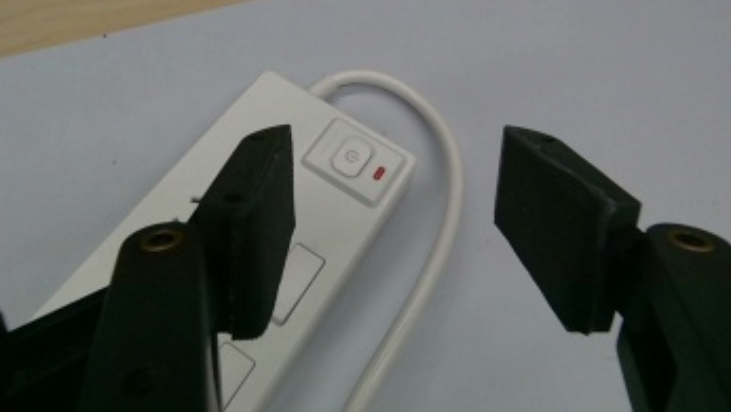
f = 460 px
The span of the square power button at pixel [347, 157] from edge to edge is 3.7 cm.
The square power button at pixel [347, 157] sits 19.9 cm from the camera.
